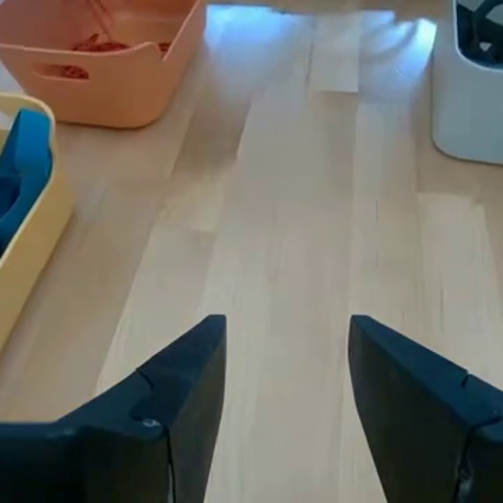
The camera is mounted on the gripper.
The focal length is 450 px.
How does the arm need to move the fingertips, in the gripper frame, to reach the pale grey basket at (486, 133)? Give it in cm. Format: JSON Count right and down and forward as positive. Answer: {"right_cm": 16.0, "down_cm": -2.8, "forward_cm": 23.9}
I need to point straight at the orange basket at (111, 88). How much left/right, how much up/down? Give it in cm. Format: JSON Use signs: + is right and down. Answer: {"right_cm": -11.8, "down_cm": -5.8}
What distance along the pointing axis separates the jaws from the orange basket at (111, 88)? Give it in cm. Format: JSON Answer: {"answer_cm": 27.3}
